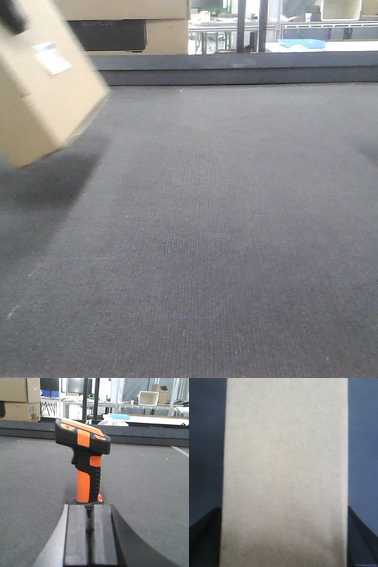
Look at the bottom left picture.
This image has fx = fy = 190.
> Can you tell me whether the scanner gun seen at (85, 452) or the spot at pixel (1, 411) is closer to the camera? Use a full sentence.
From the camera's viewpoint, the closer of the scanner gun seen at (85, 452) and the spot at pixel (1, 411) is the scanner gun seen at (85, 452).
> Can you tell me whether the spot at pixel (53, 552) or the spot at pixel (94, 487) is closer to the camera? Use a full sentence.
From the camera's viewpoint, the closer of the spot at pixel (53, 552) and the spot at pixel (94, 487) is the spot at pixel (53, 552).
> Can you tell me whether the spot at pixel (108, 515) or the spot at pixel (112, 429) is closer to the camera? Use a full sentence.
From the camera's viewpoint, the closer of the spot at pixel (108, 515) and the spot at pixel (112, 429) is the spot at pixel (108, 515).
